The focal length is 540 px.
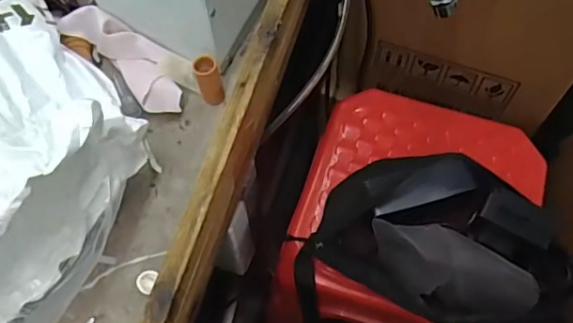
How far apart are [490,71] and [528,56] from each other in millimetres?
59

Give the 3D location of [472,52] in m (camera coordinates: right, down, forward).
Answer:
(0.241, -0.142, 0.686)

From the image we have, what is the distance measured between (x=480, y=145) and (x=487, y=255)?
180 mm

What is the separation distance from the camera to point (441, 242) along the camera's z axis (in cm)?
55.3

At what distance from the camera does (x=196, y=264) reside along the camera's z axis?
43.9 cm

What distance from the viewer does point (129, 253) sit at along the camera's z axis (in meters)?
0.443

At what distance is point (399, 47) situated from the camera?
0.743m

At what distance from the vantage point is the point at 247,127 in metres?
0.492

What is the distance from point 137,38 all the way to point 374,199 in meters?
0.293

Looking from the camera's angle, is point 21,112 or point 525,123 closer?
point 21,112

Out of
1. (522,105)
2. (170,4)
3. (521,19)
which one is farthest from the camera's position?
(522,105)

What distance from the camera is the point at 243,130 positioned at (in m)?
0.481

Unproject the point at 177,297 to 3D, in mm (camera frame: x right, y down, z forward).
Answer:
(-83, 103, 410)

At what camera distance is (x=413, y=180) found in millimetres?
590

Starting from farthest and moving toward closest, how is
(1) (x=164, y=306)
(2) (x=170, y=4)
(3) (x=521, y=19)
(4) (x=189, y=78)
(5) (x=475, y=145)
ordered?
(5) (x=475, y=145), (3) (x=521, y=19), (4) (x=189, y=78), (2) (x=170, y=4), (1) (x=164, y=306)

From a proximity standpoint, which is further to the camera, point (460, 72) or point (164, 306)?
point (460, 72)

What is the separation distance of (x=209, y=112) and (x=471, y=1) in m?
0.343

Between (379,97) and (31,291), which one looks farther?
(379,97)

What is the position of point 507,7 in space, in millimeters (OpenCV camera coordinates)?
(255, -178, 609)

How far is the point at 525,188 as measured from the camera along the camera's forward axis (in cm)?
65.5

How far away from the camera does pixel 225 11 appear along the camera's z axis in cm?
47.2

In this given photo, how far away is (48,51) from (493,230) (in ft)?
1.519

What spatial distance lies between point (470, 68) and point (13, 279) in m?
0.591
